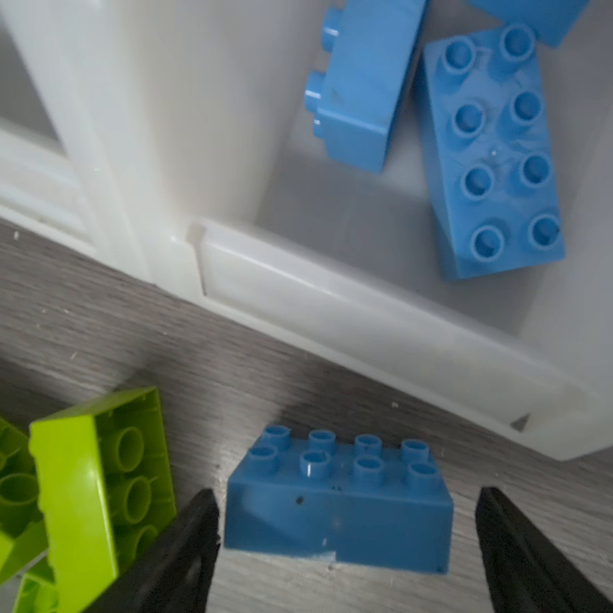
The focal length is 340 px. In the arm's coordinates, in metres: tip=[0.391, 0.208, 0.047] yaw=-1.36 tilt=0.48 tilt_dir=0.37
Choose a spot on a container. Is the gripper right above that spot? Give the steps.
Container: at (360, 323)
Spot straight below the gripper: (347, 503)
Error right in the picture ≈ 0.004 m
Error up in the picture ≈ 0.047 m
Picture right, in the arm's axes = (cos(yaw), sin(yaw)) = (cos(-1.36), sin(-1.36)) = (0.209, -0.978)
Picture up, in the arm's axes = (-sin(yaw), cos(yaw)) = (0.978, 0.209)
Move = error right × picture right + error up × picture up = 0.004 × (0.209, -0.978) + 0.047 × (0.978, 0.209) = (0.047, 0.006) m
Target = tip + move = (0.391, 0.208) + (0.047, 0.006) = (0.438, 0.214) m
Distance to move = √(0.047² + 0.006²) = 0.047 m
Lined up (within 0.02 m)? 0.047 ≥ 0.02, so no
